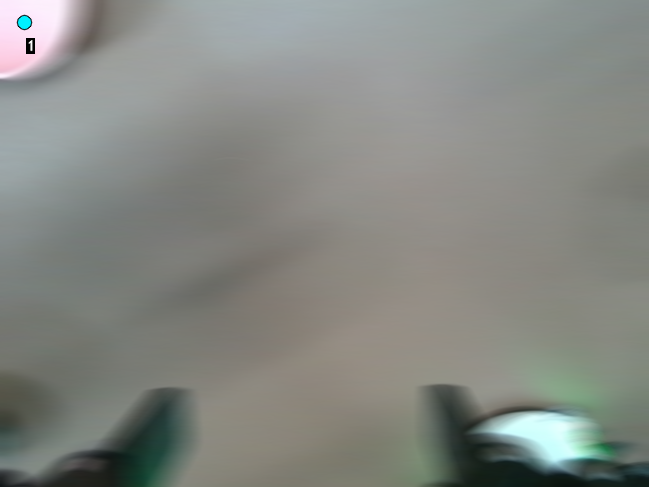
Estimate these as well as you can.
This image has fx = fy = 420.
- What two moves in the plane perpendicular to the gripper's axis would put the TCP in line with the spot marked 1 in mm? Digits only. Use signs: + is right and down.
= (-213, -196)
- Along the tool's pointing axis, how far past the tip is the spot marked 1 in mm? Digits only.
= 163
